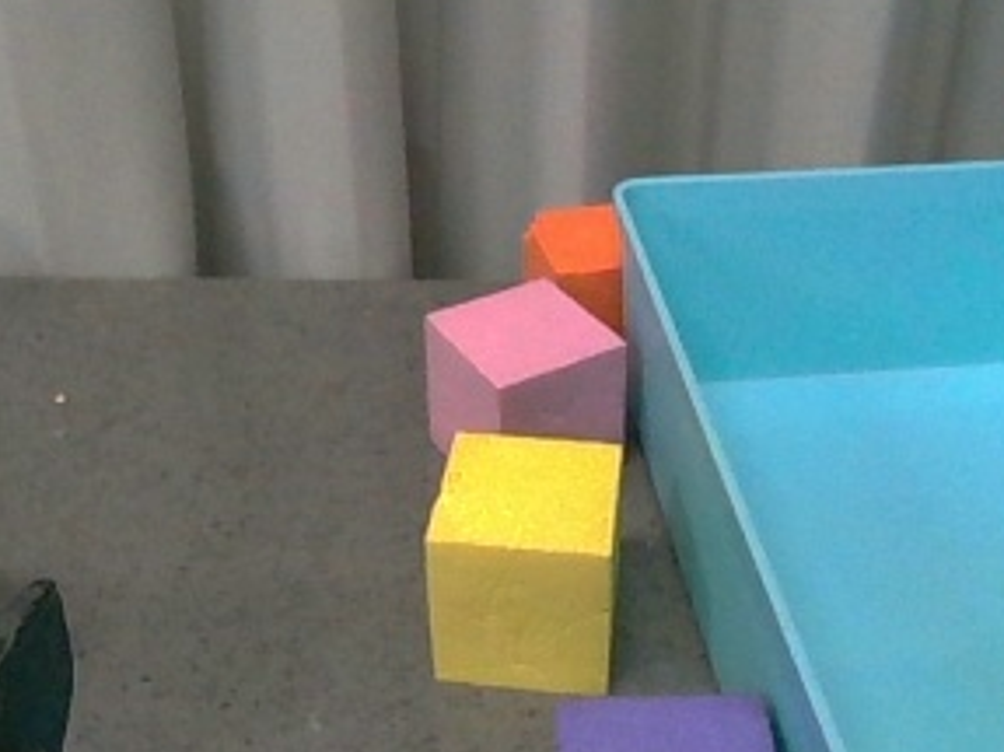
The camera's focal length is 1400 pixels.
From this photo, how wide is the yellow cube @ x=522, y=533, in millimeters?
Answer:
58 millimeters
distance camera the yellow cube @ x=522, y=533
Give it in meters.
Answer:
0.439 meters
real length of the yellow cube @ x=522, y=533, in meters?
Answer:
0.083 meters
